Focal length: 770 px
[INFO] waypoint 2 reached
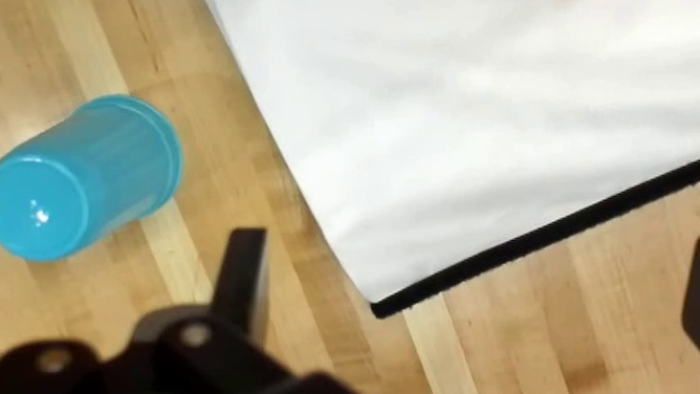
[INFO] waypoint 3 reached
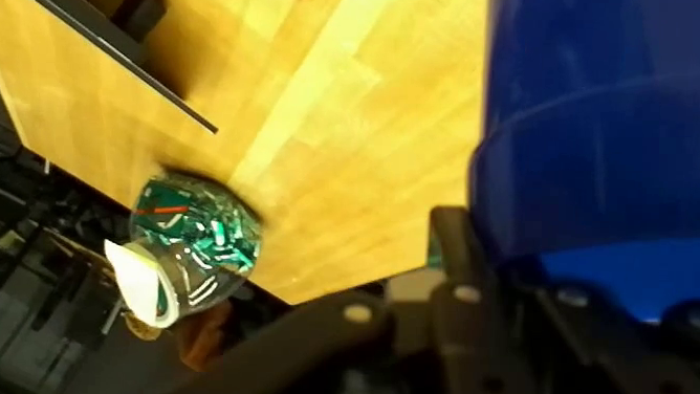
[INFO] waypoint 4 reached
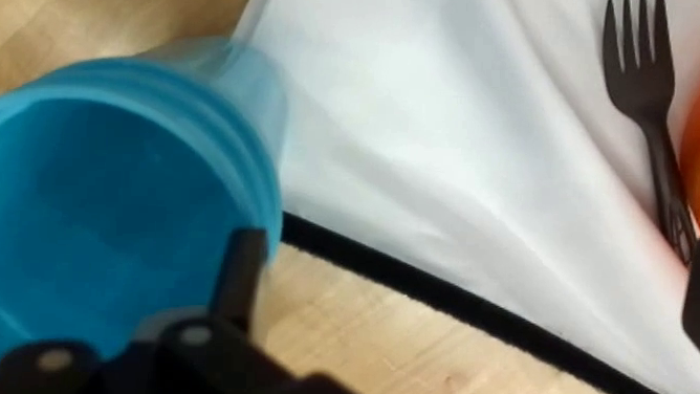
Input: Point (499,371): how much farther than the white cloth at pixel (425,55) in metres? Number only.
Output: 0.05
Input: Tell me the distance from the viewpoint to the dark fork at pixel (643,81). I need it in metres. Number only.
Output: 0.30
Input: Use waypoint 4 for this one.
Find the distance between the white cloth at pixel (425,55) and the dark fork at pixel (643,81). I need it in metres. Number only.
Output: 0.08
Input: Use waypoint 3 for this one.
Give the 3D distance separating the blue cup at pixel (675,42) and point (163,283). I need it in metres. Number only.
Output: 0.90
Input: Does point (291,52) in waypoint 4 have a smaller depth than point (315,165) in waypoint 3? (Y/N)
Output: Y.
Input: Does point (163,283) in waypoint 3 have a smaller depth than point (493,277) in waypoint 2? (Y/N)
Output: N.
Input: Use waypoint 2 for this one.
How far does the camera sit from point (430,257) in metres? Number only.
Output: 0.45
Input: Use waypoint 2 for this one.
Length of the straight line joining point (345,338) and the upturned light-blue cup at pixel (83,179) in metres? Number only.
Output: 0.20
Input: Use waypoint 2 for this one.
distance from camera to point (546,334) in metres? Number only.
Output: 0.46
